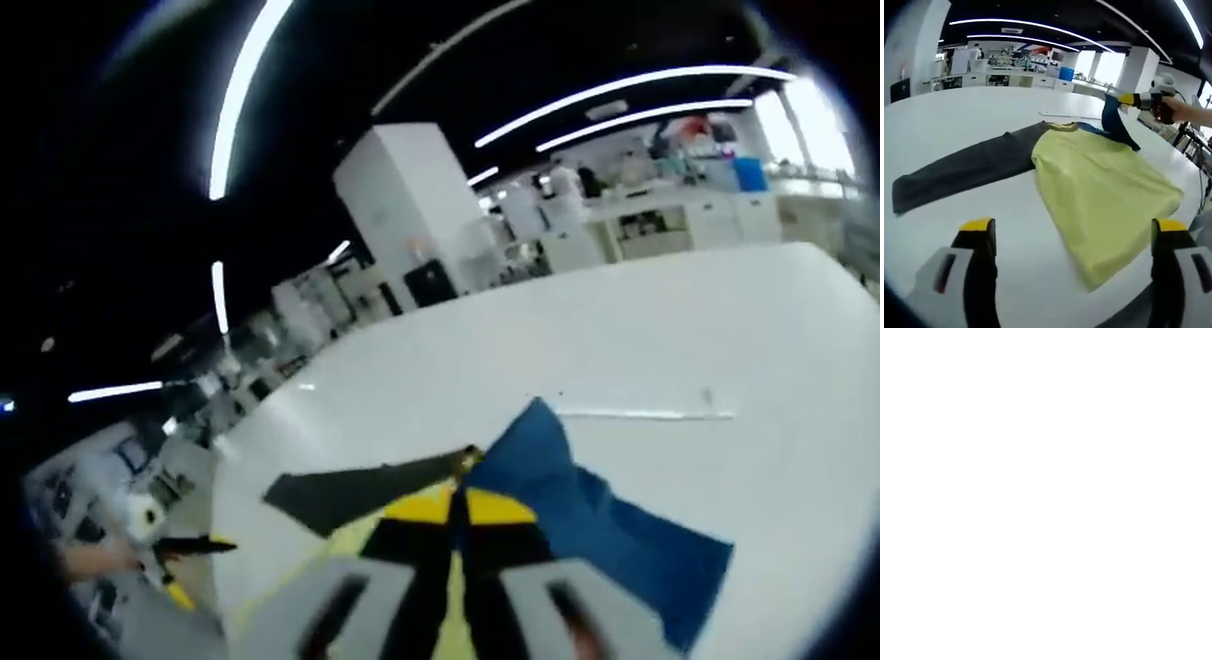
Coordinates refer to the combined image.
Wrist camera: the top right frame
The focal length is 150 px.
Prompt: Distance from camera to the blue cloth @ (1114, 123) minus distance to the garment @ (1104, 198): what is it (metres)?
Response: 0.168 metres.

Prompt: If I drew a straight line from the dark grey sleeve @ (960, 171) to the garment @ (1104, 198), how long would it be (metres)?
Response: 0.271 metres.

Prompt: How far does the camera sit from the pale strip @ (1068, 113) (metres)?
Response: 0.601 metres.

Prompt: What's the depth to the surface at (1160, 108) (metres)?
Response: 0.302 metres.

